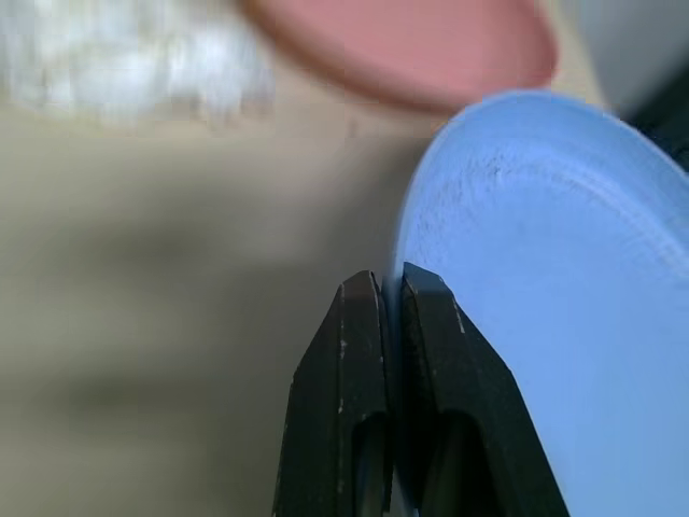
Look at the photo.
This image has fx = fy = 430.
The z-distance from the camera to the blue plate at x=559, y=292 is 148 mm.
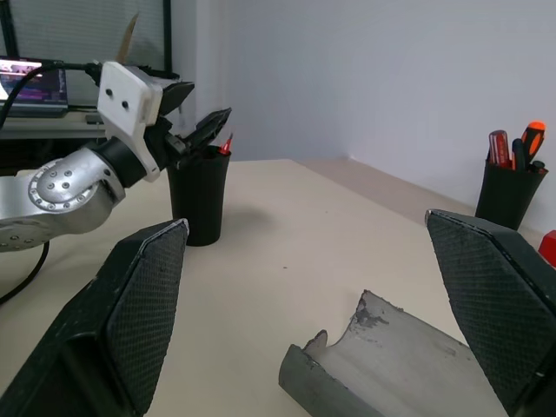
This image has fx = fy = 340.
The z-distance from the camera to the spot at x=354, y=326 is 312 mm.
